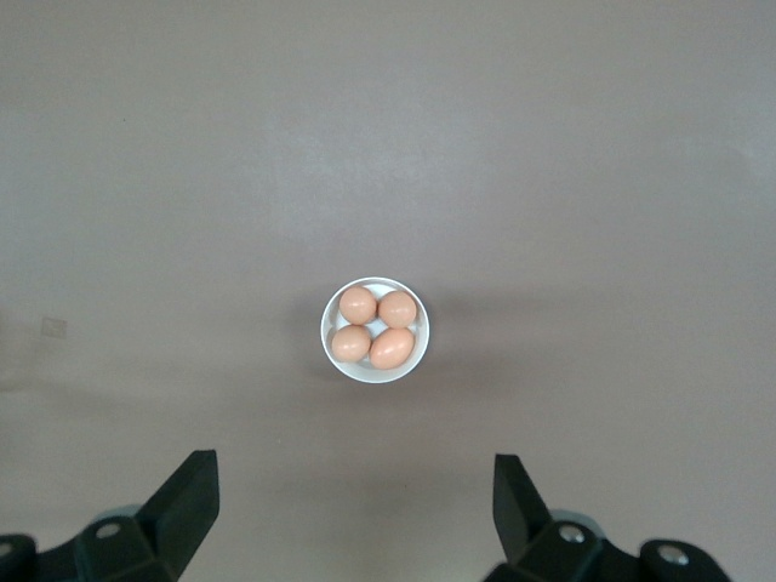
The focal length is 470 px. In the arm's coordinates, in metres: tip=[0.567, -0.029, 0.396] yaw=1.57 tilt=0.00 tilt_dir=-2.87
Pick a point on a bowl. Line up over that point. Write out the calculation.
Bowl: at (361, 370)
Spot straight below the gripper: (378, 310)
Gap right in the picture ~ -0.019 m
Gap up in the picture ~ -0.068 m
Picture right, in the arm's axes = (cos(yaw), sin(yaw)) = (cos(1.57), sin(1.57)) = (0.001, 1.000)
Picture up, in the arm's axes = (-sin(yaw), cos(yaw)) = (-1.000, 0.001)
Move = gap right * picture right + gap up * picture up = -0.019 * (0.001, 1.000) + (-0.068) * (-1.000, 0.001) = (0.068, -0.019) m
Target = tip + move = (0.567, -0.029) + (0.068, -0.019) = (0.635, -0.048) m
Length of the move = sqrt(0.068**2 + (-0.019)**2) = 0.071 m
Lined up already (within 0.02 m)? 0.071 >= 0.02, so no
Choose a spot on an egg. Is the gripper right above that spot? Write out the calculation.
Egg: at (392, 348)
Spot straight below the gripper: (378, 310)
Gap right in the picture ~ 0.015 m
Gap up in the picture ~ -0.040 m
Picture right, in the arm's axes = (cos(yaw), sin(yaw)) = (cos(1.57), sin(1.57)) = (0.001, 1.000)
Picture up, in the arm's axes = (-sin(yaw), cos(yaw)) = (-1.000, 0.001)
Move = gap right * picture right + gap up * picture up = 0.015 * (0.001, 1.000) + (-0.040) * (-1.000, 0.001) = (0.040, 0.015) m
Target = tip + move = (0.567, -0.029) + (0.040, 0.015) = (0.607, -0.014) m
Length of the move = sqrt(0.040**2 + 0.015**2) = 0.043 m
Lined up (within 0.02 m)? 0.043 >= 0.02, so no
